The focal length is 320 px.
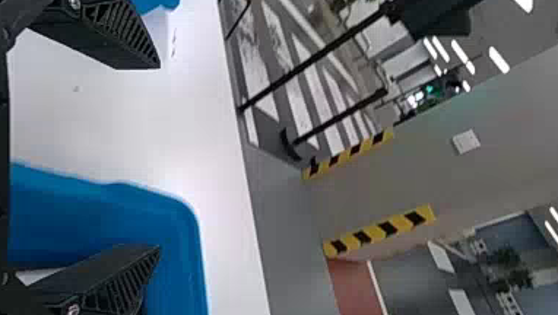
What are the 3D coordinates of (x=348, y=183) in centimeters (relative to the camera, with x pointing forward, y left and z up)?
(239.8, -52.0, -19.2)

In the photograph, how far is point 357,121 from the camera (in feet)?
19.523

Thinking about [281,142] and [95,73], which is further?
[281,142]

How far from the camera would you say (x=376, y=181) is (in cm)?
227.1

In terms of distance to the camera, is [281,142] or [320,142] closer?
[281,142]

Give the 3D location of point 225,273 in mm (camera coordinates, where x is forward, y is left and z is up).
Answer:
(386, 65, -141)

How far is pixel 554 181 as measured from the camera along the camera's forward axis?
1885 millimetres

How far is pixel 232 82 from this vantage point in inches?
94.81

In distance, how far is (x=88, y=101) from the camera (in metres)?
0.341

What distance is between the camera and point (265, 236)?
72.65 inches

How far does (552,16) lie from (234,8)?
3.635 meters

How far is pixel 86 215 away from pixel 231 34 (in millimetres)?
2818

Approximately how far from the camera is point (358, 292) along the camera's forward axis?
2.621 meters

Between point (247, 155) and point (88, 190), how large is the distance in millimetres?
1887

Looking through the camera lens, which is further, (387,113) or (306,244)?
(387,113)

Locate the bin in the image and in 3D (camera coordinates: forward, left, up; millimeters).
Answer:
(178, 234), at (269, 85, -65)

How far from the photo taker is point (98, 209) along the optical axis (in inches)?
9.05

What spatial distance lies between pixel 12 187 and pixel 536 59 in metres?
2.532
